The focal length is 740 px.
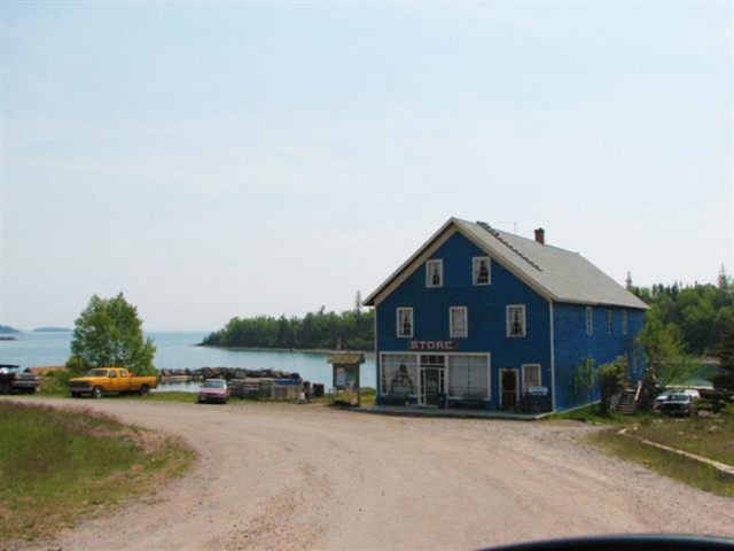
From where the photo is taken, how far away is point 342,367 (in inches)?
1686

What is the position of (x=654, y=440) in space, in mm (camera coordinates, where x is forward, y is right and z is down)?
(24359, 9418, 5395)

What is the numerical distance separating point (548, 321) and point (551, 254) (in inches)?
467

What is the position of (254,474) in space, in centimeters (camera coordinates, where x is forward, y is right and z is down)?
(1828, -278, 490)

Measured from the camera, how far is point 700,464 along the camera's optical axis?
62.3 ft

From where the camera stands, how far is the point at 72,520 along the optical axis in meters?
13.4

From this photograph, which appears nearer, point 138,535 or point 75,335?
point 138,535

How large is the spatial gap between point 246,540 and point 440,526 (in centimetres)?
331

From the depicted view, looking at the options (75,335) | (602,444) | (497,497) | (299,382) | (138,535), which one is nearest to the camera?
(138,535)

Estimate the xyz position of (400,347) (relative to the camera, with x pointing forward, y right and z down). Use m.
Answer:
(40.97, 1.87, 3.95)

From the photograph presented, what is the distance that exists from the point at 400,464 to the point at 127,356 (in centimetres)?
4477

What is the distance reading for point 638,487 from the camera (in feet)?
54.3

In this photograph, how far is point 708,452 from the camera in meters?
20.9

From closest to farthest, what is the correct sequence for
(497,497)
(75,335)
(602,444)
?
(497,497)
(602,444)
(75,335)

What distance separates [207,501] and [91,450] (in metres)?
7.52

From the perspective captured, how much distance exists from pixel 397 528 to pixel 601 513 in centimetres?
391

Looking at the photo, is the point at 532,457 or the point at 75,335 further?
the point at 75,335

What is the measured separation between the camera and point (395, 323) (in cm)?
4131

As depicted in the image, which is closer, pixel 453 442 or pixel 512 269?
pixel 453 442

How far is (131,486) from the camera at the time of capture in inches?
669

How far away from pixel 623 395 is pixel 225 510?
33.1 m

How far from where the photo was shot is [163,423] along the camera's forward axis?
97.5 feet

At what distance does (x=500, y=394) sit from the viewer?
37562 millimetres
